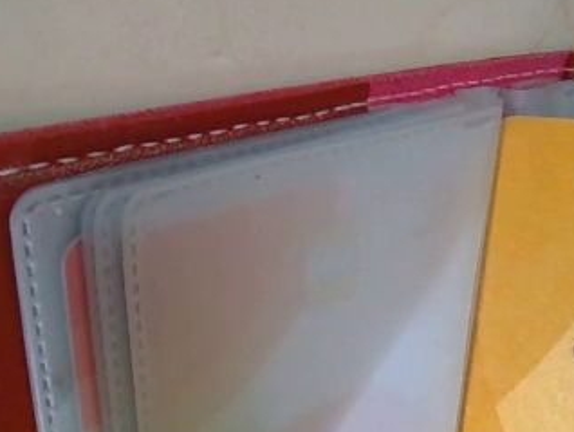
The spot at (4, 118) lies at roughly 6.6 cm from the camera.
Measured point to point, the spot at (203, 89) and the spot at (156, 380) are 3.2 cm apart.
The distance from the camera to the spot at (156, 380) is 7.7 cm.
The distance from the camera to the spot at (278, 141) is 8.2 cm.
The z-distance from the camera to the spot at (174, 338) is 7.7 cm.
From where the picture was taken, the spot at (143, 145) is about 7.3 cm away.
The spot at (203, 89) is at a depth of 7.8 cm.
